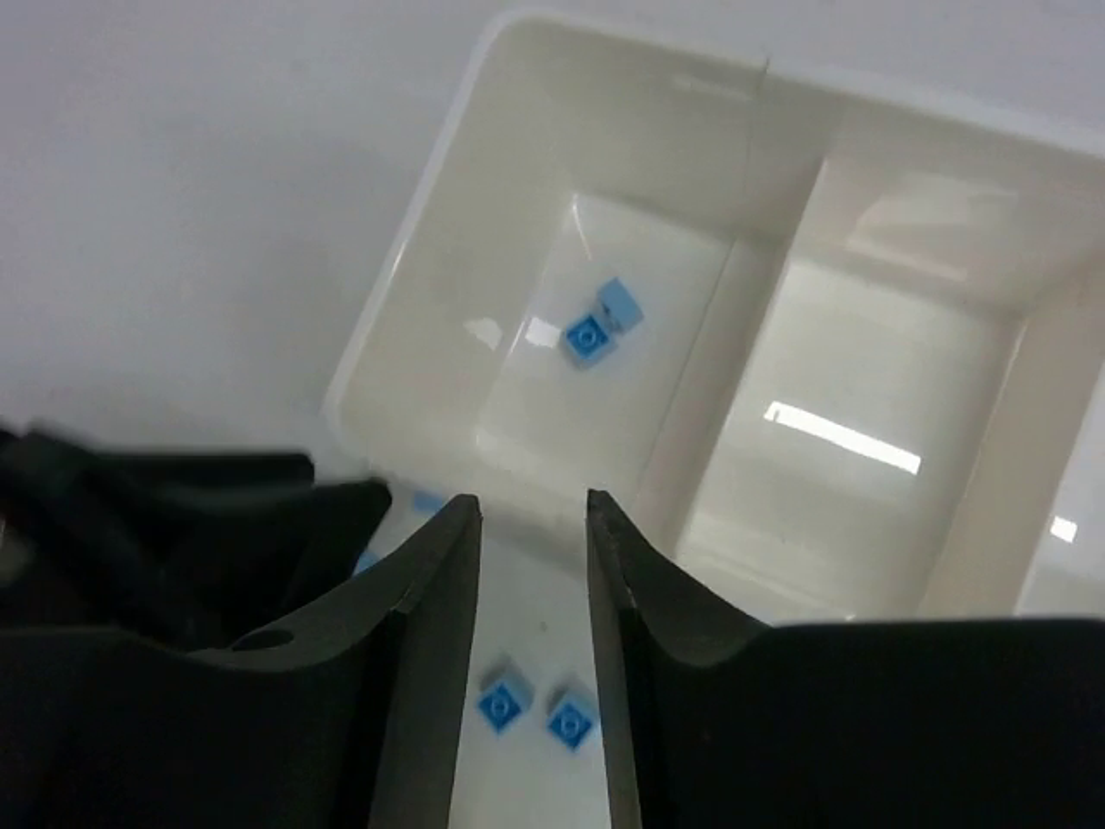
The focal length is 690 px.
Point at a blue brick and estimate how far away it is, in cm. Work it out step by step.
Location: (618, 306)
Endpoints: (603, 285), (632, 328)
Apparent size = √((632 - 603)² + (328 - 285)²) = 52 px
Physical size ≈ 2.0 cm
Distance = focal length × physical size / apparent size = 690 × 2.0 / 52 = 26.5 cm
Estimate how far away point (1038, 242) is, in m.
0.194
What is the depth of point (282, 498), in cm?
19.0
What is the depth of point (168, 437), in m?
0.304
